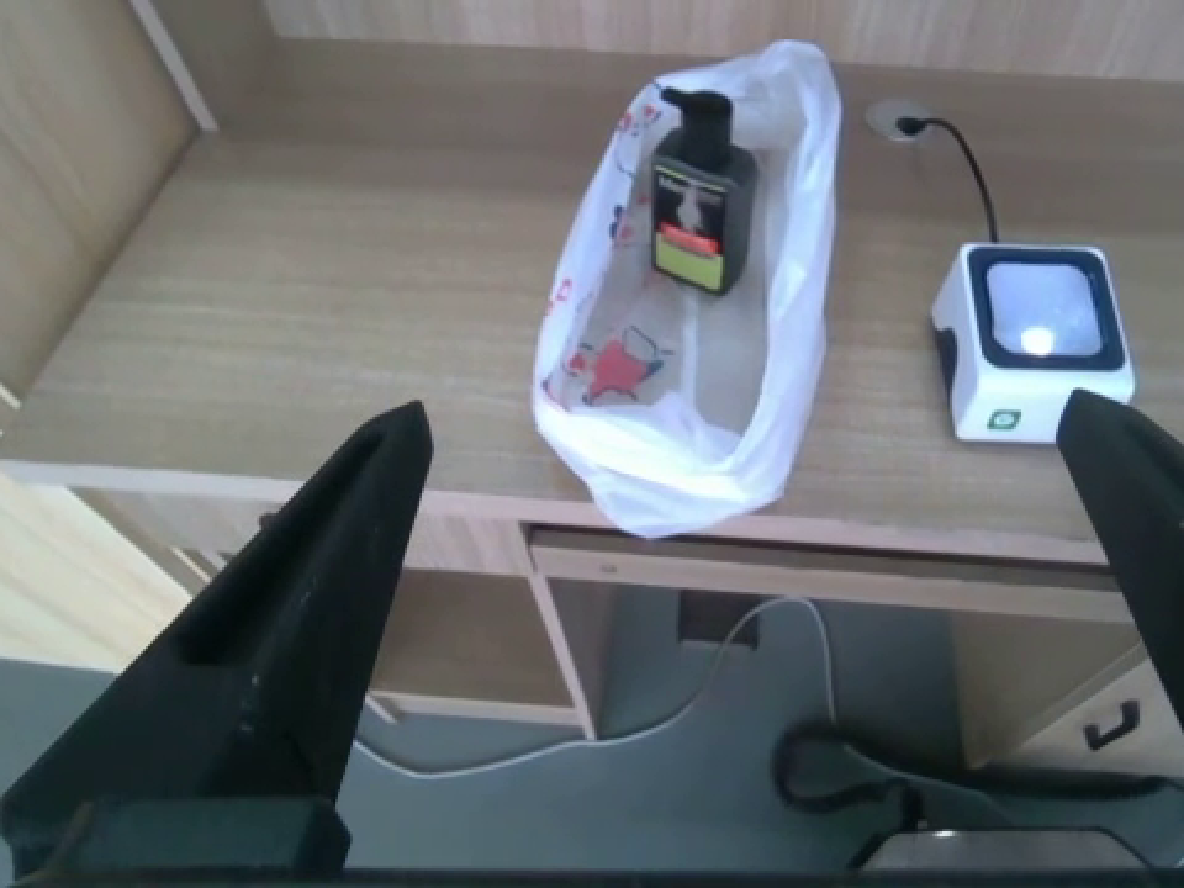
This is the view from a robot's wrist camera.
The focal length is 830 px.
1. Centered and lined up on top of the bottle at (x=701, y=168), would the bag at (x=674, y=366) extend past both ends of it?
Yes
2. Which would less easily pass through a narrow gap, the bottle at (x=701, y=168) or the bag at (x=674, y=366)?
The bag
